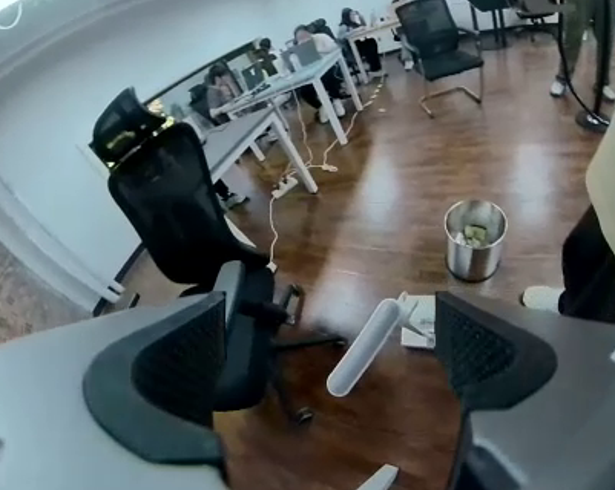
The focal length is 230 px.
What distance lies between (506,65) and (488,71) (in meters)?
0.27

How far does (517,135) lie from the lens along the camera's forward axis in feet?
3.55

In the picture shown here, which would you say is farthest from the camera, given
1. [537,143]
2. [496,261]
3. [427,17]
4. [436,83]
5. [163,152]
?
[436,83]

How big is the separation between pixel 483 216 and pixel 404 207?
506mm

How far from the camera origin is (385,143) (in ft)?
5.61

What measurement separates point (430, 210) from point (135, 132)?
4.611ft

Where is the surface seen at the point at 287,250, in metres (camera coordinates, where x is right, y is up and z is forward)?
(-0.132, -0.037, 1.553)

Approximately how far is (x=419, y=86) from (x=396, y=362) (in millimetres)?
2655

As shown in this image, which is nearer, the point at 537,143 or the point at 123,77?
the point at 537,143

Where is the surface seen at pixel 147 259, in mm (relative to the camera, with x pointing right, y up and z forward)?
(-1799, -239, 2437)

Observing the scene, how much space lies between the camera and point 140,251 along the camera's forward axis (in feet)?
8.51

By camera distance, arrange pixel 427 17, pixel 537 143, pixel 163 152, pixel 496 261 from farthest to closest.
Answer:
1. pixel 427 17
2. pixel 537 143
3. pixel 496 261
4. pixel 163 152

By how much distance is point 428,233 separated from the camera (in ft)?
3.69

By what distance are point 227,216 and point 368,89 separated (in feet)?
7.97

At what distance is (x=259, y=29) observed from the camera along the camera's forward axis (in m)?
3.23

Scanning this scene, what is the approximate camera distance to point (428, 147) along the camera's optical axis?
1.45m

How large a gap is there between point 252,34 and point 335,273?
4.61m

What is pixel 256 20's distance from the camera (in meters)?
3.11

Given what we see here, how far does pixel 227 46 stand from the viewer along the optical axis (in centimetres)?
288.4

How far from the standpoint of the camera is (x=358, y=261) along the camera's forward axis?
1.26 metres

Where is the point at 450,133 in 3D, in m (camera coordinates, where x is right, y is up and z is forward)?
(1.086, 0.799, 1.411)

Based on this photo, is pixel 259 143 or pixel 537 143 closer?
pixel 537 143

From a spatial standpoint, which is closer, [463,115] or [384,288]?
[384,288]
